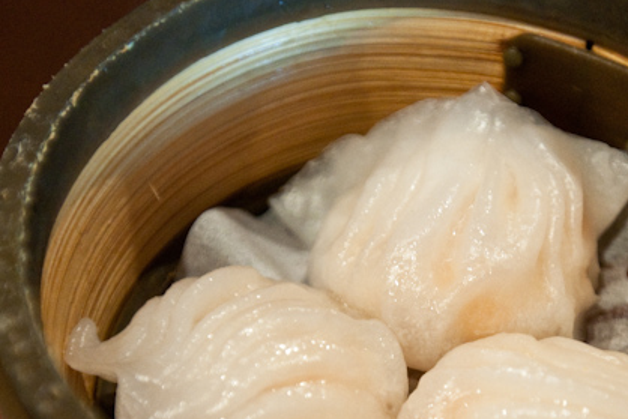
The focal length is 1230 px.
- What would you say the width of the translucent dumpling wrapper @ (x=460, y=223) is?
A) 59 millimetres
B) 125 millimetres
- A) 59 millimetres
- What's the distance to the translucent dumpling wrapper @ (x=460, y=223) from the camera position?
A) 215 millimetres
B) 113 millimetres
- A) 215 millimetres
